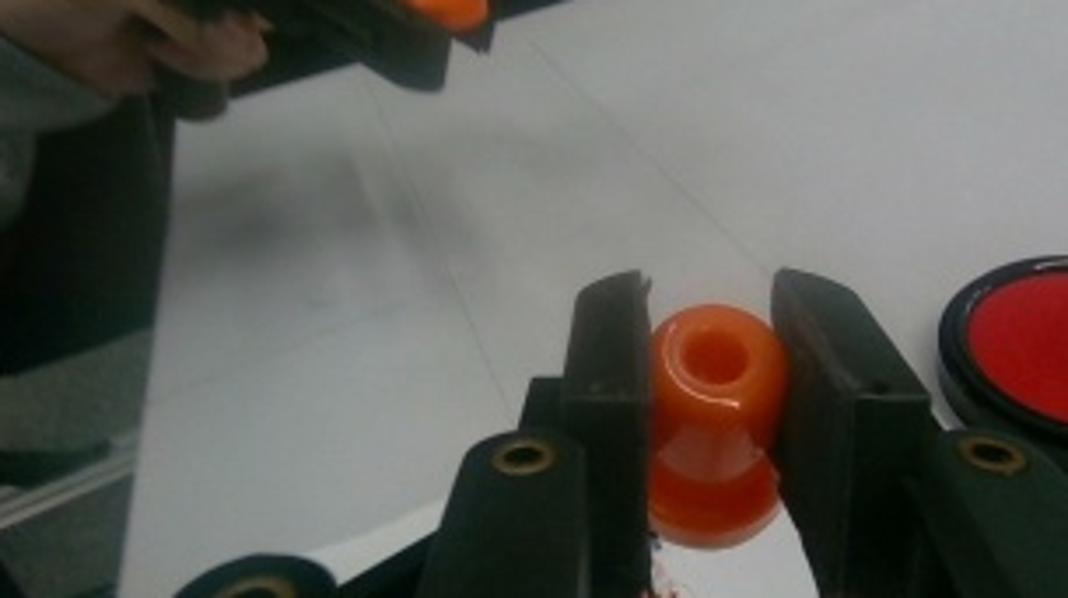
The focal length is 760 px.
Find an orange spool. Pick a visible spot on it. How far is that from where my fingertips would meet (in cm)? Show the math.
Where the fingertips would meet: at (702, 351), depth ≈ 11.2 cm
Orange spool: at (719, 351), depth ≈ 9.6 cm
Ahead = object depth - fingertip depth = 9.6 - 11.2 = -1.6 cm
Right of the fingertips ≈ 0.1 cm
Down from the fingertips ≈ -0.1 cm
Straight-line distance = √(ahead² + right² + down²) = √((-1.6)² + 0.1² + (-0.1)²) = 1.6 cm
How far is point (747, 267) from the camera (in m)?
0.249
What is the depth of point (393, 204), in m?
0.320
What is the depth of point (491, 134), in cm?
35.4
